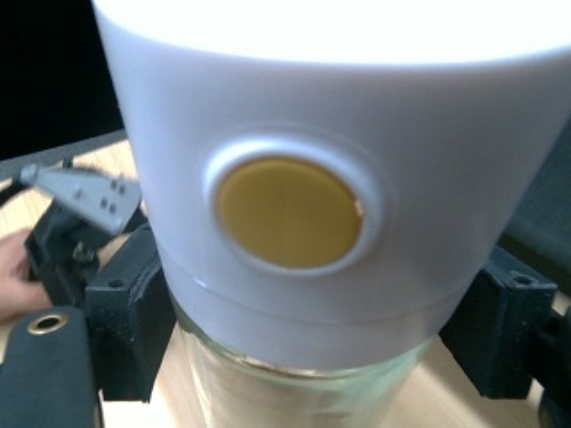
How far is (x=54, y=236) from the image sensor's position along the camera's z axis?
27.9 centimetres

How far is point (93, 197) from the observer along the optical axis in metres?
0.28

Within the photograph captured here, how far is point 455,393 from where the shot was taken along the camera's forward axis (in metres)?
0.26

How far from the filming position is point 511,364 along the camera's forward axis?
0.244 ft

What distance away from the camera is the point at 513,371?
0.07 meters

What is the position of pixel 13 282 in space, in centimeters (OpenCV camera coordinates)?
(-21.2, 5.4, 28.8)

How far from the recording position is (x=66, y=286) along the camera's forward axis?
0.889ft

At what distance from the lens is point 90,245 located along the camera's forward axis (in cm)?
29.5

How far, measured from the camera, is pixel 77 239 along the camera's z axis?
0.948 feet

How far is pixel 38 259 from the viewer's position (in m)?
0.28
